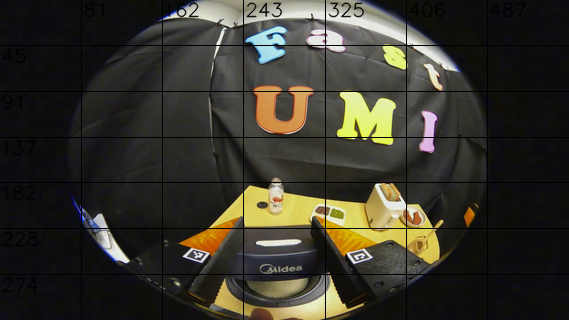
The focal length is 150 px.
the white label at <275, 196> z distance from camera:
501mm
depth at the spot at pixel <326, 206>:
599mm
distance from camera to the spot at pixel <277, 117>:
722mm
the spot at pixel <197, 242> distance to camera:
80mm
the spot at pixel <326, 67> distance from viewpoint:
560mm
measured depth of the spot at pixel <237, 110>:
711mm
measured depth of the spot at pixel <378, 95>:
545mm
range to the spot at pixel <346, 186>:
723mm
